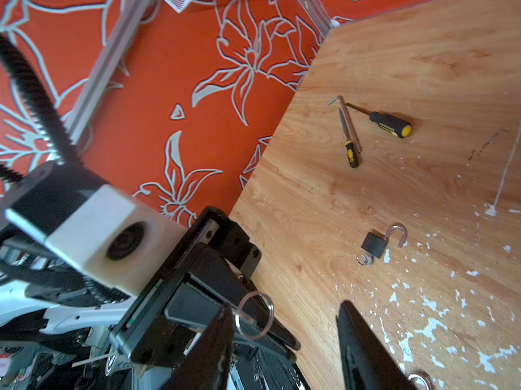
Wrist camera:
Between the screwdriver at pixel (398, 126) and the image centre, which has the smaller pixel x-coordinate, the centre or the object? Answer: the centre
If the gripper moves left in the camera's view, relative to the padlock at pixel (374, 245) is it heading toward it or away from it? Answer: away from it
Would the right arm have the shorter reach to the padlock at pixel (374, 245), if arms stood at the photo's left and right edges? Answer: yes
